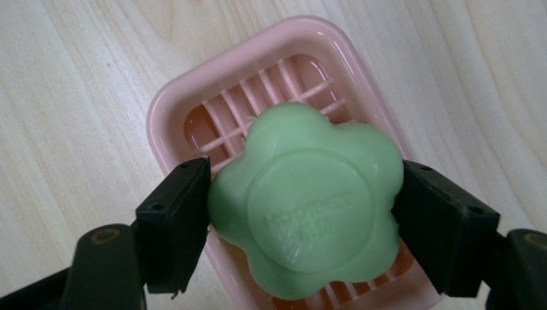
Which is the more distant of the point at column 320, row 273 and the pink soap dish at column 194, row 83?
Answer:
pink soap dish at column 194, row 83
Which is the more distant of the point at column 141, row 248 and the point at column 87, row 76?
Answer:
point at column 87, row 76
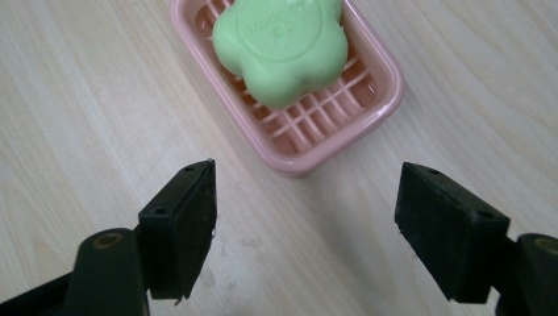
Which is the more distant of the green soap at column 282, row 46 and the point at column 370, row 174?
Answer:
point at column 370, row 174
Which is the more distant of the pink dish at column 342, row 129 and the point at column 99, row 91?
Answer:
point at column 99, row 91
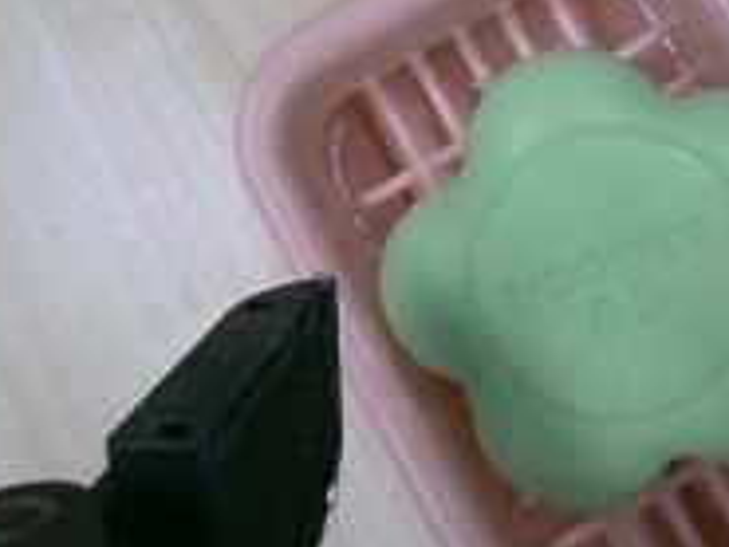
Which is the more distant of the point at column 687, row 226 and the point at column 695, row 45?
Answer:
point at column 695, row 45
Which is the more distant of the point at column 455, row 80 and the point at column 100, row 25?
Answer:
point at column 100, row 25
